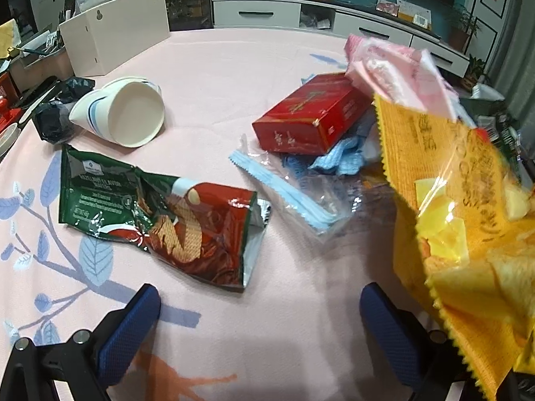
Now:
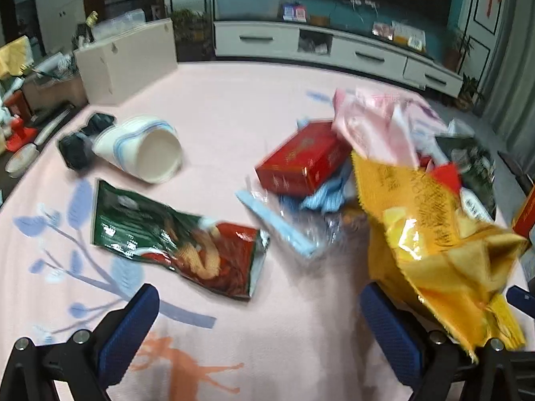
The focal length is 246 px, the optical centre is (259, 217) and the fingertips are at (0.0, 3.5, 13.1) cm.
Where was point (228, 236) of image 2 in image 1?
[212, 203]
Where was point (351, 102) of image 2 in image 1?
[368, 45]
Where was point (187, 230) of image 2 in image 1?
[161, 197]
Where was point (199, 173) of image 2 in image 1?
[186, 134]
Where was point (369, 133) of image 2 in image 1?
[394, 78]
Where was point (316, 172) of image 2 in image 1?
[329, 126]
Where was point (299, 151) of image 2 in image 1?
[307, 101]
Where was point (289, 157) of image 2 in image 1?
[294, 108]
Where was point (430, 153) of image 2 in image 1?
[459, 113]
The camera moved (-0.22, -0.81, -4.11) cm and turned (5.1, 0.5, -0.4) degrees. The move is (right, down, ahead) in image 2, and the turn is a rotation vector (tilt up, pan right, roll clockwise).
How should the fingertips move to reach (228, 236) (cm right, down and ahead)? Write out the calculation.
In image 1: (212, 203)
Lens distortion: small
Without the rotation = (212, 203) rotated by (-5.1, -0.5, 0.4) degrees = (210, 225)
Disparity in x = 210 - 228 = -18 px
Pixels from centre = 210 - 259 = -49 px
Depth = (focal length * move right - pixels from centre * move ahead) / disparity = (246 * (-0.22) - (-49) * (-4.11)) / (-18) = (-54.12 - 201.39) / (-18) = -255.51 / (-18) = 14.2 cm
Right of the camera = (x - centre x) * depth / focal length = (228 - 259) * 14.2 / 246 = -1.8 cm
Down from the camera = (y - centre y) * depth / focal length = (236 - 217) * 14.2 / 246 = 1.1 cm
From the fingertips = (right, down, depth) - fingertips = (-1.8, 1.1, 14.2) - (0.0, 3.5, 13.1) = (-1.8, -2.4, 1.1) cm
Would the fingertips close on that exact spot? no
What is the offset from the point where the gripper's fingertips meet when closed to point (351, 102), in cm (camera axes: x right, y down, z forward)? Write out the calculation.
In image 1: (368, 45)
Lens distortion: too large to triangulate
Depth ~ 17.0 cm
Right of the camera ~ 7.2 cm
Down from the camera ~ -9.1 cm
From the fingertips = (right, down, depth) - fingertips = (7.2, -9.1, 17.0) - (0.0, 3.5, 13.1) = (7.2, -12.6, 3.9) cm
Would the fingertips close on that exact spot? no
